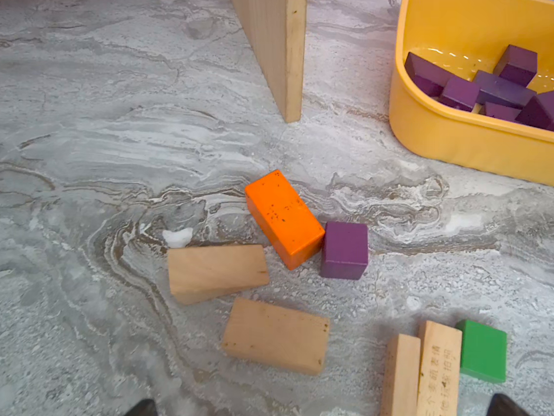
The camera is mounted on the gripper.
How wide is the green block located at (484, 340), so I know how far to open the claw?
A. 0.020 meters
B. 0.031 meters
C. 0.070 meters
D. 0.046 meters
B
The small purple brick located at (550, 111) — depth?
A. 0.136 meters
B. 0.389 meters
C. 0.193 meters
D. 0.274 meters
D
